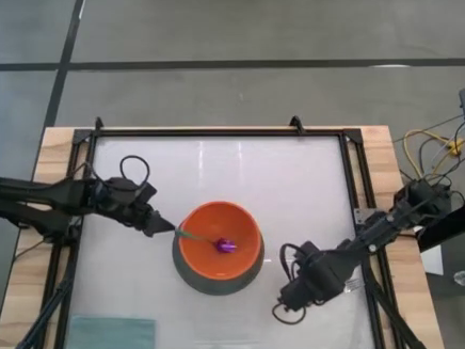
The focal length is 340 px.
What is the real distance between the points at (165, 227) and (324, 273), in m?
0.40
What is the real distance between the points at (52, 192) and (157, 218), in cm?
23.1
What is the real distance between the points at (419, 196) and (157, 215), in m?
0.54
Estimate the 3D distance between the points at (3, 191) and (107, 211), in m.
0.21
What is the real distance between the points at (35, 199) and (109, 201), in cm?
15.6
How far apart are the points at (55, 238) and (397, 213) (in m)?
0.82
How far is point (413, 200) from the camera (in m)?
0.67
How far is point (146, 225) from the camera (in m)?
0.77
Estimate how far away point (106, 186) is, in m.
0.72
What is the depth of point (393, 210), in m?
0.63
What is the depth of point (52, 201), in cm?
72.8
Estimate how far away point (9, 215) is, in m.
0.81
